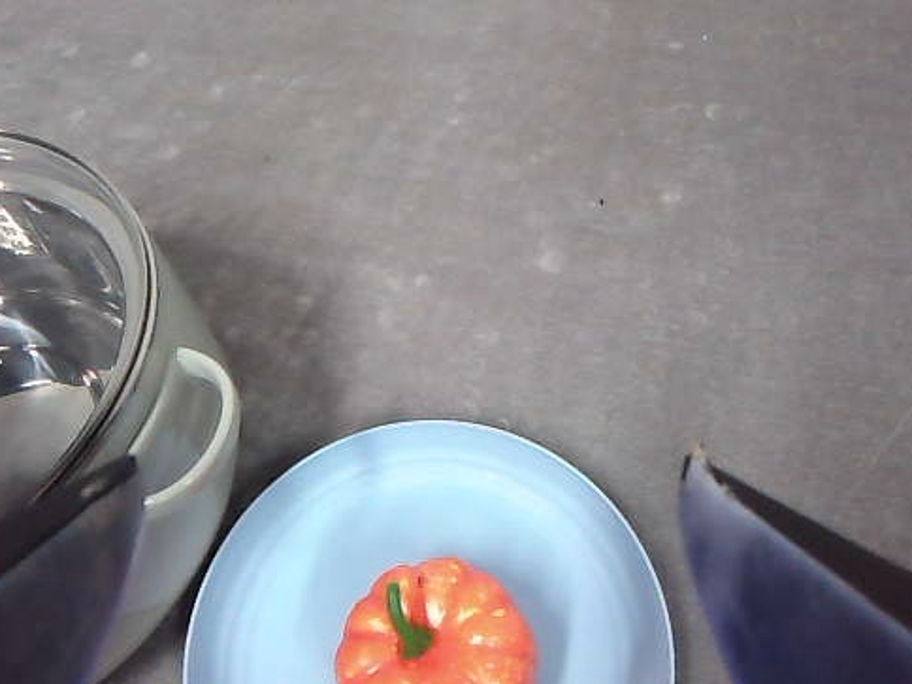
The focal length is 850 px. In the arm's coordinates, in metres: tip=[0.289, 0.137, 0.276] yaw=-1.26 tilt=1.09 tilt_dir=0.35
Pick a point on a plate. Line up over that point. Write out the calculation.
Plate: at (285, 618)
Going straight down, the gripper lands: below the picture
Gap right in the picture ≈ -0.075 m
Gap up in the picture ≈ 0.080 m
Picture right, in the arm's axes = (cos(yaw), sin(yaw)) = (cos(-1.26), sin(-1.26)) = (0.306, -0.952)
Picture up, in the arm's axes = (-sin(yaw), cos(yaw)) = (0.952, 0.306)
Move = gap right · picture right + gap up · picture up = -0.075 · (0.306, -0.952) + 0.080 · (0.952, 0.306) = (0.053, 0.096) m
Goal = tip + move = (0.289, 0.137) + (0.053, 0.096) = (0.342, 0.233) m
Distance to move = √(0.053² + 0.096²) = 0.110 m
Already lined up (within 0.02 m)? 0.110 ≥ 0.02, so no
